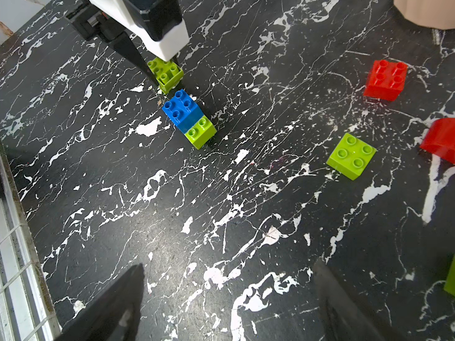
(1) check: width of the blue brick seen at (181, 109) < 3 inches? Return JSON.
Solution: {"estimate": true}
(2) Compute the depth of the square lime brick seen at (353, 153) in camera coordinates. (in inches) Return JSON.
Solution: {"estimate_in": 8}
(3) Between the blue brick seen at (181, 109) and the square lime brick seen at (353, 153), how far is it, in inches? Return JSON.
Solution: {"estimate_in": 7}
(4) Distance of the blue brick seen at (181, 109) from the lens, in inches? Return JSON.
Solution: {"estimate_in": 9}
